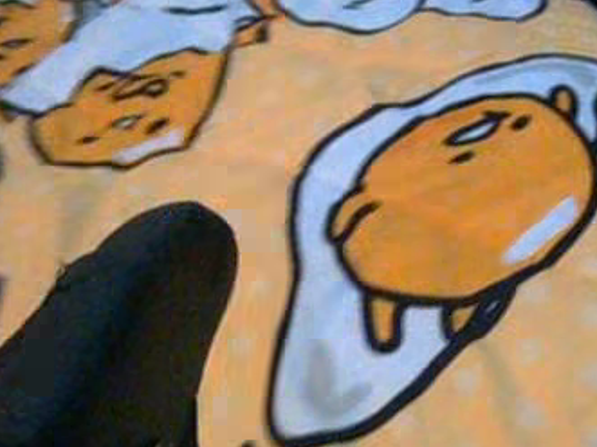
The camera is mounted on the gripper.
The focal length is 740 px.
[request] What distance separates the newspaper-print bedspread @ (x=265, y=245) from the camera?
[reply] newspaper-print bedspread not visible
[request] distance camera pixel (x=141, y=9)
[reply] 58.8 cm
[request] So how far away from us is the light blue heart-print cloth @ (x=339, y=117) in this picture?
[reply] not in frame
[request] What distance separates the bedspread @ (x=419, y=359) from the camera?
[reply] 27.9 cm
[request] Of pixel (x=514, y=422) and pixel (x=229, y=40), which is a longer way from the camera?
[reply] pixel (x=229, y=40)
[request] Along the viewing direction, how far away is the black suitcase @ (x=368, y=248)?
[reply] black suitcase not visible
